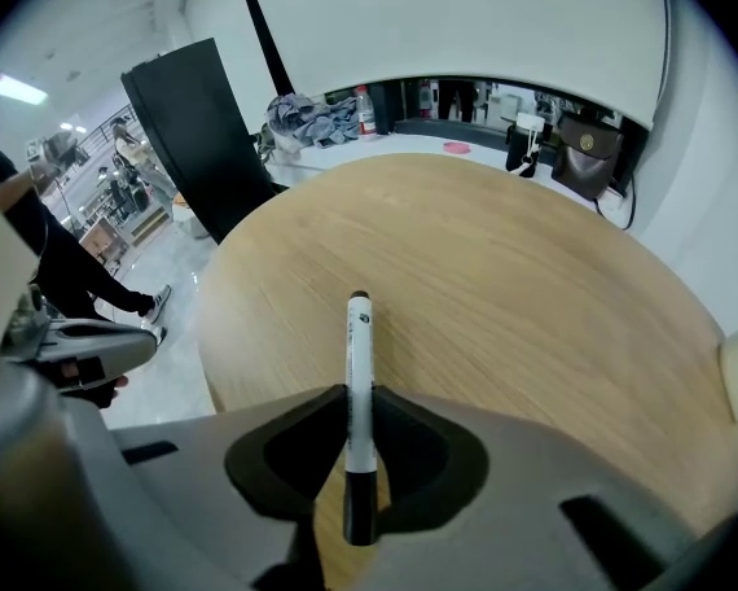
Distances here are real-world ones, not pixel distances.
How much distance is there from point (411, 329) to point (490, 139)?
0.805 m

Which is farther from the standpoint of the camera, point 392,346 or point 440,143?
point 440,143

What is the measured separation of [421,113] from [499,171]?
857 millimetres

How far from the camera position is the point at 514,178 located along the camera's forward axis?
0.256m

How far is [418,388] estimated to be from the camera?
0.115 metres

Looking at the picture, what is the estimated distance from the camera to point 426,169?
29.7 cm

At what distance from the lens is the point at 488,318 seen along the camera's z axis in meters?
0.134

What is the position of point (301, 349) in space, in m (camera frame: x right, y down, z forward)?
(-0.051, 0.041, 0.140)

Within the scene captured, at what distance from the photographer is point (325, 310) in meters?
0.158

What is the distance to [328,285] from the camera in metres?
0.173

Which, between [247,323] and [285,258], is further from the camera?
[285,258]

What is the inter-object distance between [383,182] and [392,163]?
0.284 ft

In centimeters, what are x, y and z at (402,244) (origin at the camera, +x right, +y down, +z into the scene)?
(3.3, -5.1, 19.1)

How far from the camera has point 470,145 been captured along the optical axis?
1.802ft

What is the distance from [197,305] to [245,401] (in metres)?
0.147

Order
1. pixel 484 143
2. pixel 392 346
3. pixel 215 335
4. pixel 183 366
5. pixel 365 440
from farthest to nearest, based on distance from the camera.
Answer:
pixel 183 366 > pixel 484 143 > pixel 215 335 > pixel 392 346 > pixel 365 440

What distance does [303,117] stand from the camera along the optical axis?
2.290 ft
